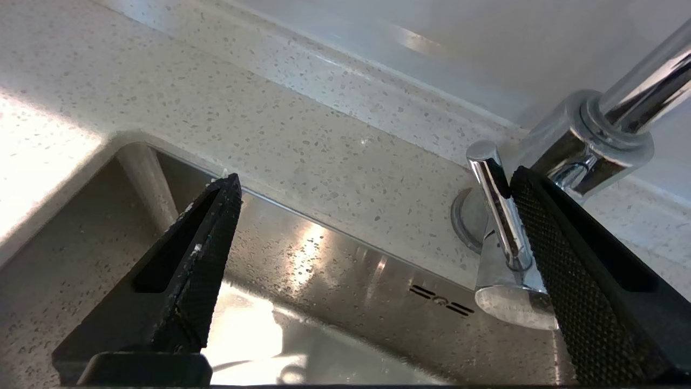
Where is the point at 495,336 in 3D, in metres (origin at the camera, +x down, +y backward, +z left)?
(0.115, -0.292, -0.127)

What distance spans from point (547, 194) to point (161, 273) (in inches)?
4.08

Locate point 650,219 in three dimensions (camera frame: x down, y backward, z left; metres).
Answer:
(0.015, -0.262, -0.232)

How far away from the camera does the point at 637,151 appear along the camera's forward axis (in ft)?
0.53

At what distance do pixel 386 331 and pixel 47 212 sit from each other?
0.30 meters

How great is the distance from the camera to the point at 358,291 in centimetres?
31.6

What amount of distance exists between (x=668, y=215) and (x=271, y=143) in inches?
11.71

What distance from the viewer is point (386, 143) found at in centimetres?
28.1

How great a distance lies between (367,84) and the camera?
0.26 m

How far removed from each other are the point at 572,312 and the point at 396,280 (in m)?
0.20

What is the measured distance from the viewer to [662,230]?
264 millimetres

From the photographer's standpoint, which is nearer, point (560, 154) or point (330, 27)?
point (560, 154)

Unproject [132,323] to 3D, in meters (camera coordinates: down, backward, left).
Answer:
(0.024, -0.067, 0.041)

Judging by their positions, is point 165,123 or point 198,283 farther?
point 165,123

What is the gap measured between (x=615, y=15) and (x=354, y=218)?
0.606 ft

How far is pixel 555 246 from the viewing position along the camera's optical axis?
0.09 m

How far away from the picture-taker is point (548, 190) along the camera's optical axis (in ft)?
0.33

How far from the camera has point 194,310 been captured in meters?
0.08

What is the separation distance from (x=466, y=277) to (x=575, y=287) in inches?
6.65

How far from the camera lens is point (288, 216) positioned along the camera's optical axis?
25.3cm

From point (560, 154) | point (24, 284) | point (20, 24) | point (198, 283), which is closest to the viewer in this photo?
point (198, 283)

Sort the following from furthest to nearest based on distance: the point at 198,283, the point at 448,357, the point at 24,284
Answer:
the point at 448,357
the point at 24,284
the point at 198,283

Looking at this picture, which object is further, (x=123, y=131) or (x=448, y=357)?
(x=448, y=357)
